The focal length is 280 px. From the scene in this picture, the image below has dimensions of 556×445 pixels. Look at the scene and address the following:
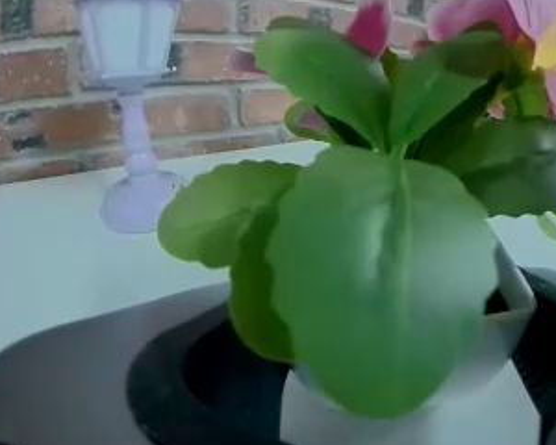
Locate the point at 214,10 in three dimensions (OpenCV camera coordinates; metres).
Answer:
(-0.094, -0.229, 0.279)

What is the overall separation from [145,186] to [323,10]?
1.009 feet

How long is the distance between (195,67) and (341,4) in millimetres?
219

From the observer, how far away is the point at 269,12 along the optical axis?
0.296 m

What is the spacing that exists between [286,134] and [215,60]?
137mm

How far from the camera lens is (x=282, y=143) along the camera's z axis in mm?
398

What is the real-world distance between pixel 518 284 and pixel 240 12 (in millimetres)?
368

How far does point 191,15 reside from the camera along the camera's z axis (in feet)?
0.908

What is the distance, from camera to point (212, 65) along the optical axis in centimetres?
31.5

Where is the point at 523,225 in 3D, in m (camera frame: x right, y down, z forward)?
(0.210, 0.018, 0.189)

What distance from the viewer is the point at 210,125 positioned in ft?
1.158

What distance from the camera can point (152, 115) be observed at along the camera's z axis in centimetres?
32.5

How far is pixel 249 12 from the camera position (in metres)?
0.290

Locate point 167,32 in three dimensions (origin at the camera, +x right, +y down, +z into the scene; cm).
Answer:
(-8.9, -12.3, 17.8)

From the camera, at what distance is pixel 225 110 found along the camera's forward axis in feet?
1.145

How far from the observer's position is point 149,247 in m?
0.223
